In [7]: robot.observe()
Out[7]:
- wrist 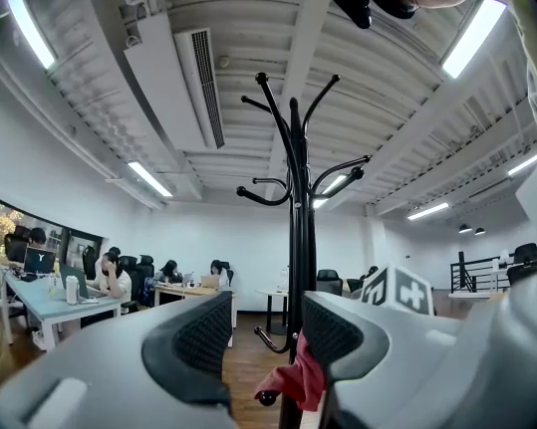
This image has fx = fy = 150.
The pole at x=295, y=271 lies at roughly 0.26 metres from the camera.
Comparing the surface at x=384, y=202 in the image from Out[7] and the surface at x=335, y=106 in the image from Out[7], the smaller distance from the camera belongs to the surface at x=335, y=106 in the image from Out[7].
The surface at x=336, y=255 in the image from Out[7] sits 3.32 metres from the camera.
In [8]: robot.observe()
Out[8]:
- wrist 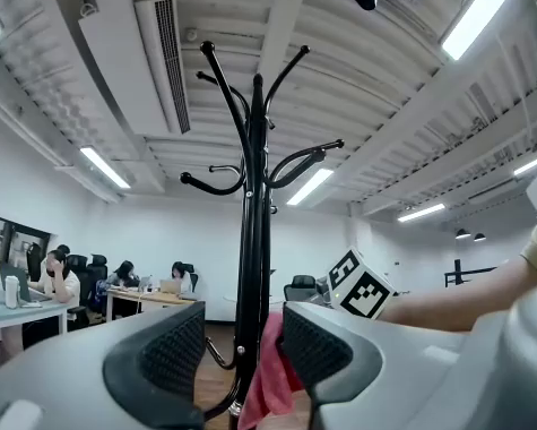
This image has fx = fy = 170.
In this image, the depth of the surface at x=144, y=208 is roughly 3.08 metres.
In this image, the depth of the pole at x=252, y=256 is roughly 0.26 metres.
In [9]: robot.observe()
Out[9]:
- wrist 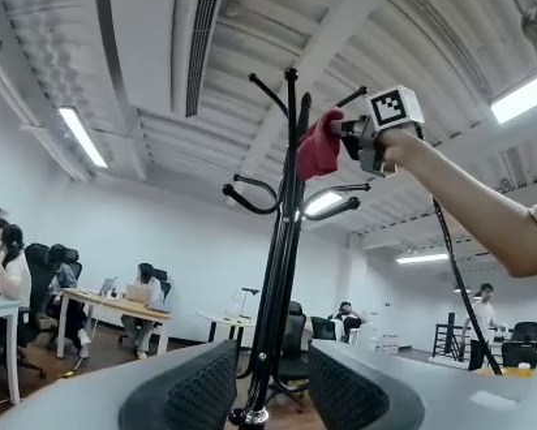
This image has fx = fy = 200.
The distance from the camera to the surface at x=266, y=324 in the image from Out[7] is 2.46 metres.
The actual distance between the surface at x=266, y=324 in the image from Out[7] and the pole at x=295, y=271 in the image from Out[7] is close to 2.97 metres.
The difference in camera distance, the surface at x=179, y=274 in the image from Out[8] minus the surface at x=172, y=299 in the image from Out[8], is 0.64 metres.
